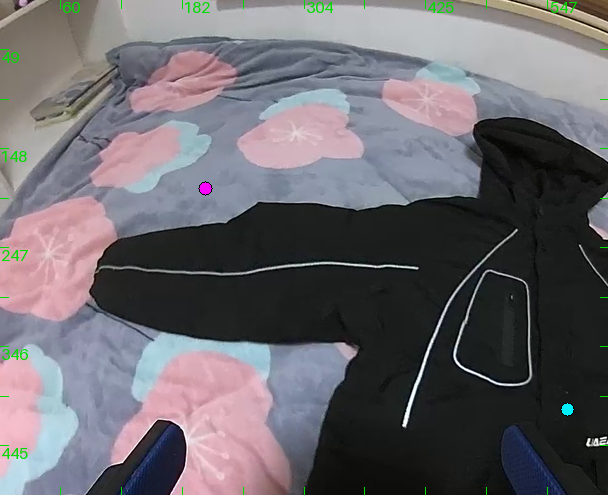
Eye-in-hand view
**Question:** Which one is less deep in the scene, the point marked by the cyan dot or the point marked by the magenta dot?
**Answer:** The point marked by the cyan dot.

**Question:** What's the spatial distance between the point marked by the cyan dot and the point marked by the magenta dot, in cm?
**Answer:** 64.8 cm.

